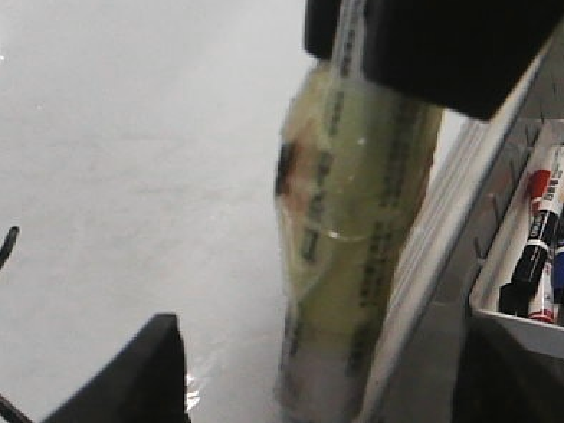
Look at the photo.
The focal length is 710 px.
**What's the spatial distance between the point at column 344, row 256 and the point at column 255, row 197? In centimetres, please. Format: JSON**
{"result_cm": 15.2}

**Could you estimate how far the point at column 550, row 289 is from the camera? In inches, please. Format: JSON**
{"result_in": 16.8}

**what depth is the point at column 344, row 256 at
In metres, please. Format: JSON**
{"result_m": 0.104}

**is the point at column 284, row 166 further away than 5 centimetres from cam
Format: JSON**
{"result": true}

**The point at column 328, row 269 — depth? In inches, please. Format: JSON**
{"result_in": 4.2}

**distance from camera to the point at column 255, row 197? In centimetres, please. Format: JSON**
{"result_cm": 25.5}

